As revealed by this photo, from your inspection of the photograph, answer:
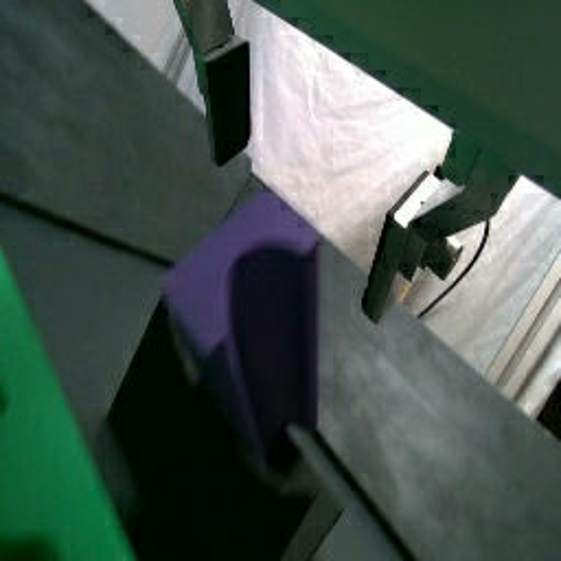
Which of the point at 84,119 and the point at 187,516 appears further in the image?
the point at 84,119

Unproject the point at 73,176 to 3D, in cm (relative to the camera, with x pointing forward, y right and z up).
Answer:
(36.0, -21.2, 8.5)

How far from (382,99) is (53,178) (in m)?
0.569

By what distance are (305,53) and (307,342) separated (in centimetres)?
72.1

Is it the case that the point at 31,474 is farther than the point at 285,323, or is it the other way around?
the point at 285,323

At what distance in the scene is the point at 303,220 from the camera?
0.146 metres

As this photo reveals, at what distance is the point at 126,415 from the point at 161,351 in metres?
0.039

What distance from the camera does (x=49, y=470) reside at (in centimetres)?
10.4

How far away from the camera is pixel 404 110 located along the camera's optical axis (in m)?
0.637

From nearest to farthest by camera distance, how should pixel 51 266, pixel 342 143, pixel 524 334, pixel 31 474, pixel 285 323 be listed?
pixel 31 474
pixel 285 323
pixel 51 266
pixel 524 334
pixel 342 143

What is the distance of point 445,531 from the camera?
0.322 m

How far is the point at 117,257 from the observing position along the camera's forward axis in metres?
0.388

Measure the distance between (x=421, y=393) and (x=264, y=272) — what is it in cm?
32.9

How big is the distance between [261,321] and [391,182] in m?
0.529

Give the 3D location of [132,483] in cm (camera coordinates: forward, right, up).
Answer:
(18.7, -7.8, -8.2)

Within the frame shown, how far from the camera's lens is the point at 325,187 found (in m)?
0.679

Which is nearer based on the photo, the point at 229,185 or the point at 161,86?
the point at 161,86

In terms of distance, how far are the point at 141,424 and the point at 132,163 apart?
30.6 cm

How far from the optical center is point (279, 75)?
787mm

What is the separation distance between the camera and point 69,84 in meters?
0.366

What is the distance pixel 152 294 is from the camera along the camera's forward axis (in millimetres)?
377

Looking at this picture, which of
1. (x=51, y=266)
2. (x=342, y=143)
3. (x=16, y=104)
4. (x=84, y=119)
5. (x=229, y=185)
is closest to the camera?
(x=51, y=266)

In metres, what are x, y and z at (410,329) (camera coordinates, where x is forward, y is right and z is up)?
(0.454, 0.182, -0.047)
